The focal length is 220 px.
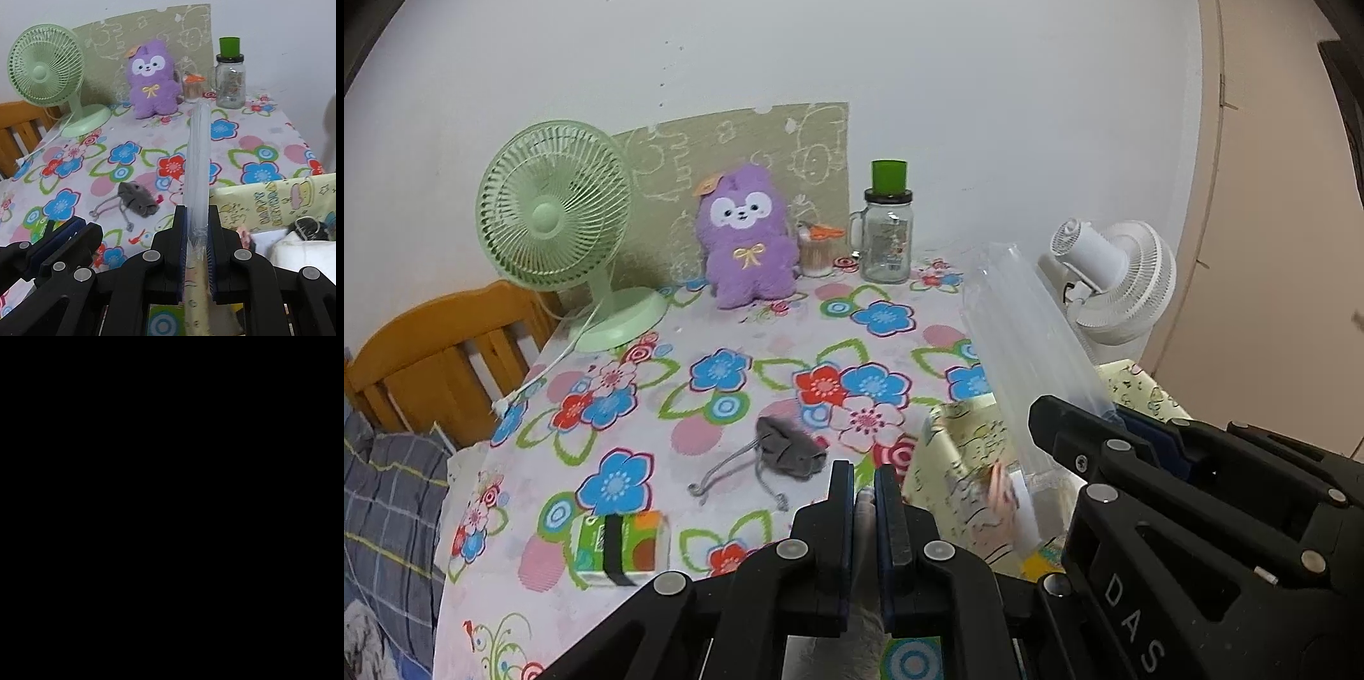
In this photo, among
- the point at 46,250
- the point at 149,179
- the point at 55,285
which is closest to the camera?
the point at 55,285

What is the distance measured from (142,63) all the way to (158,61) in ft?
0.144

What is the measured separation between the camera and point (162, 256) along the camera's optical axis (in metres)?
0.082

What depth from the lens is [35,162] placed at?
520 millimetres

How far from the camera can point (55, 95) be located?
479 millimetres

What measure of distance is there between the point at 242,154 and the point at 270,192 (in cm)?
20.4

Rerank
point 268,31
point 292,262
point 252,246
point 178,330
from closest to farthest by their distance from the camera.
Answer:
1. point 292,262
2. point 178,330
3. point 252,246
4. point 268,31

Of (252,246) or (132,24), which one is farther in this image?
(132,24)

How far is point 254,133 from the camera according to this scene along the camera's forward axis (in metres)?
0.457

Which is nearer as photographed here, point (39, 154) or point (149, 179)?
point (149, 179)

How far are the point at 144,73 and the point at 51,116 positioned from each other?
0.399 m

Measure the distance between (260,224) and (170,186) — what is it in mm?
176

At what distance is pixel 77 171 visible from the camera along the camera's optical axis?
1.511ft

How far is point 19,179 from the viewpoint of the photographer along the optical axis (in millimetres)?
479

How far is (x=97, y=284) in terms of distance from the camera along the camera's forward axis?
71 millimetres

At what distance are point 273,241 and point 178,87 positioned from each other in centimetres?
46.5

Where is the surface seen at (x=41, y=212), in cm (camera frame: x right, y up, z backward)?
(-25.2, -9.0, -37.9)

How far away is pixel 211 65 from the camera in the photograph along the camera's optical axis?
0.622 m

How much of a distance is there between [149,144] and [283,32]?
0.538 metres

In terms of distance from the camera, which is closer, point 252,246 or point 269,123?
point 252,246

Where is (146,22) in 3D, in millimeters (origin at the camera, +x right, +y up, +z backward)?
(-76, 422, -545)

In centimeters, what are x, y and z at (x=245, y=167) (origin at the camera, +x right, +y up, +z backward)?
(13.9, 0.1, -38.4)

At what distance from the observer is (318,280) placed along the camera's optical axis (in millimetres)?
57
